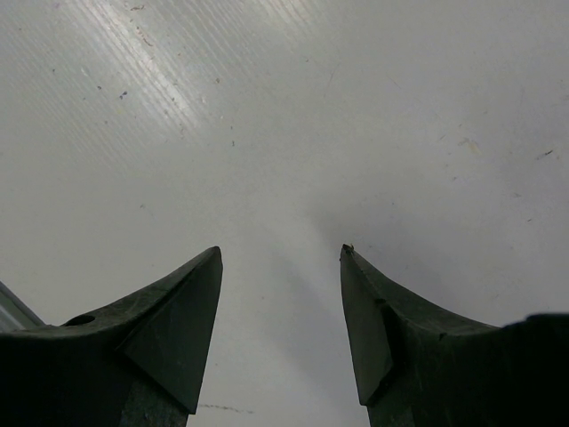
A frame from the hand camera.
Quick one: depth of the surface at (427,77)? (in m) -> 0.209 m
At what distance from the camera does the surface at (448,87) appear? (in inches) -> 8.3 in
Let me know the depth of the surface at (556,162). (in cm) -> 21.8 cm
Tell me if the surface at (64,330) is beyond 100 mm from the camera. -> No
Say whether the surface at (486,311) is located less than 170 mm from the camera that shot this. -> No
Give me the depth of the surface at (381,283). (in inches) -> 4.0 in
